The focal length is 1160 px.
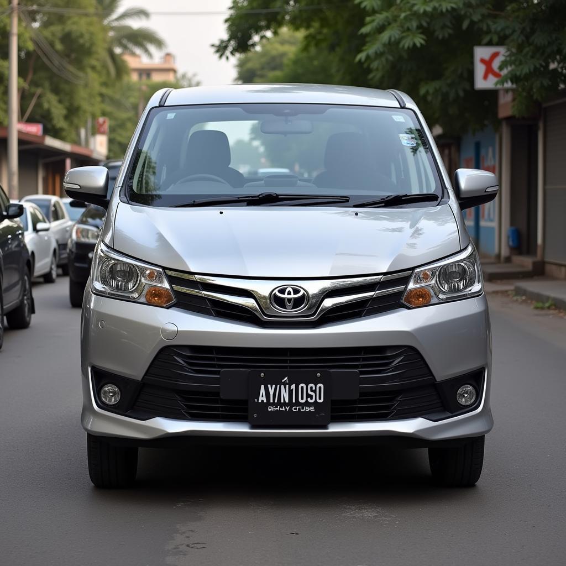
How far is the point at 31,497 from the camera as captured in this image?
5.28 m

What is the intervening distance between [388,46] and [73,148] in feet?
110

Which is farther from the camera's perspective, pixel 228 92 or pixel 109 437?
pixel 228 92

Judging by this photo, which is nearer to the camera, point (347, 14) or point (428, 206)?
point (428, 206)

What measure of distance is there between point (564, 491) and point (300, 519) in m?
1.36

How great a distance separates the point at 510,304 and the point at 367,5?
5.83 meters

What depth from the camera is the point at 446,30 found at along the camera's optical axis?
17609 millimetres

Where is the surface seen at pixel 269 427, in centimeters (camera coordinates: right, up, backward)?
(-6, -60, -480)

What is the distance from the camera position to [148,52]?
64.8m

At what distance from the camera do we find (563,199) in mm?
18859

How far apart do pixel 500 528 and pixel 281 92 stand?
2.80 m

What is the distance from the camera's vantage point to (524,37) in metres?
16.2

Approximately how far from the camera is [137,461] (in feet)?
19.0

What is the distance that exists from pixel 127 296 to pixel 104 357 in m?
0.28

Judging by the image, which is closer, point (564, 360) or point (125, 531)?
point (125, 531)

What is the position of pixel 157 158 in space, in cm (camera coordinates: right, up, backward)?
(-65, 64, -596)

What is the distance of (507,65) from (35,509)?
12466mm

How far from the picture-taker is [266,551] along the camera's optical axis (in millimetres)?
4402

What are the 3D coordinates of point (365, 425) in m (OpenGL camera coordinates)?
(0.34, -0.59, -4.83)

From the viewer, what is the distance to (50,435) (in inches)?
265

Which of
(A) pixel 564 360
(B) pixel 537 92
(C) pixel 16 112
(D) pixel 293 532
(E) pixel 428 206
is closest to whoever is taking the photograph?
(D) pixel 293 532

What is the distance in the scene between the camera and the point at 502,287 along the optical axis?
18172 millimetres

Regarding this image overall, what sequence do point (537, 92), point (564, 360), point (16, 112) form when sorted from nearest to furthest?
point (564, 360) < point (537, 92) < point (16, 112)
